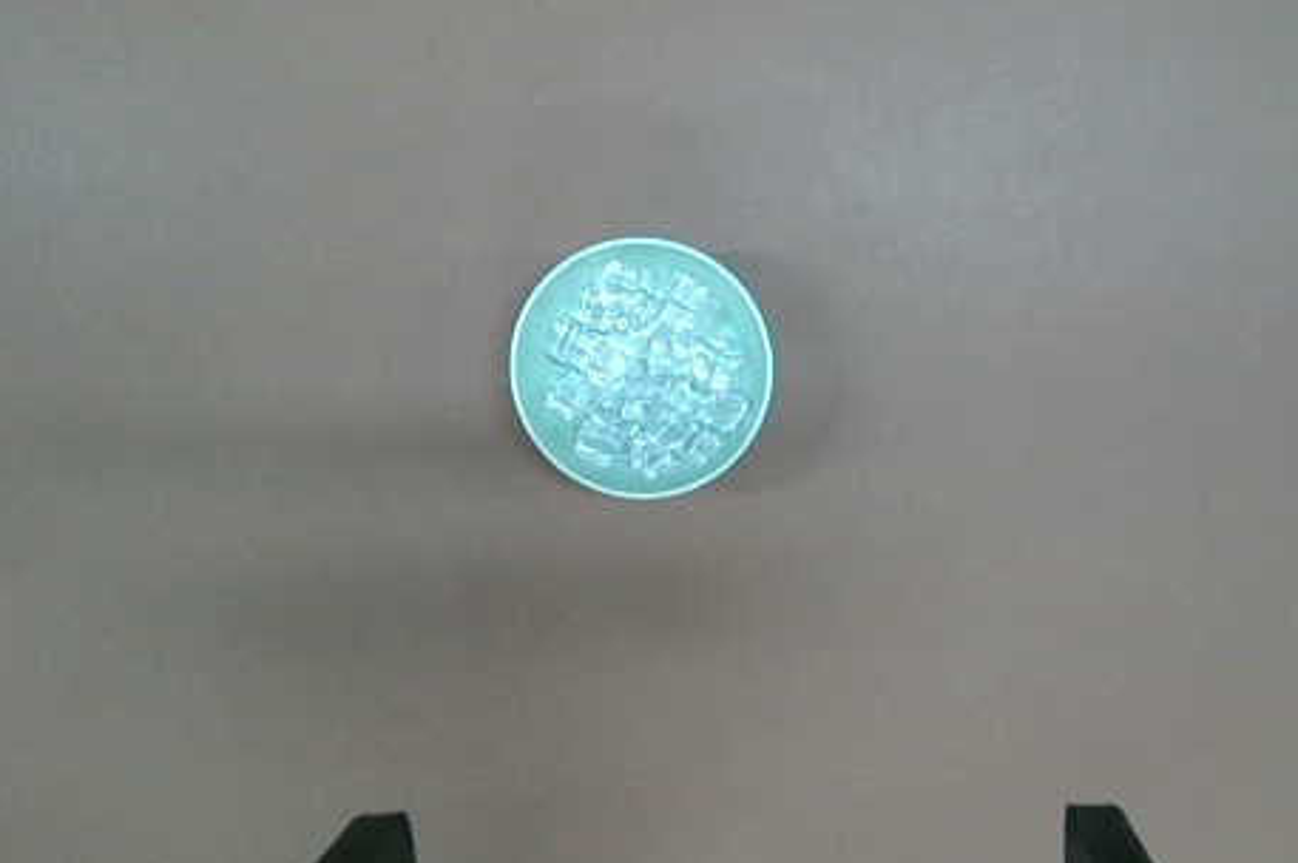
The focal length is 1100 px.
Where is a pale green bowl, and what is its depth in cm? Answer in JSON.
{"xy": [739, 322], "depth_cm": 59.2}
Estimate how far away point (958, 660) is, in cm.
64.8
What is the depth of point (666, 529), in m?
0.630
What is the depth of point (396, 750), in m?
0.644
